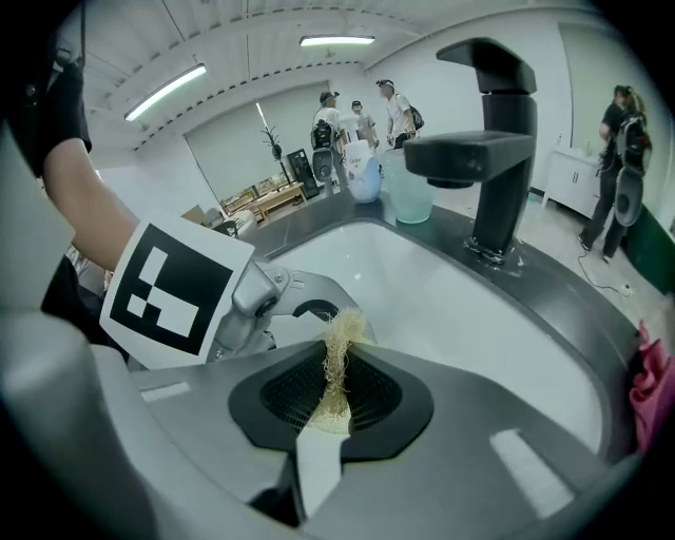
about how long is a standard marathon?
a marathon is about 42.2 kilometers, or 26.2 miles, long.
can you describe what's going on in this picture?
a gripper is holding a tool with pale, straw-like bristles over a white sink with a black faucet. an arm with a black and white marker attached reaches in from the left. several people are standing around in the bright room behind the sink.
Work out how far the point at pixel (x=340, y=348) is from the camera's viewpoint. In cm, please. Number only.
9.2
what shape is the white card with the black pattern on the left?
it's roughly square.
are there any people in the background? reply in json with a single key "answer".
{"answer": "yes"}
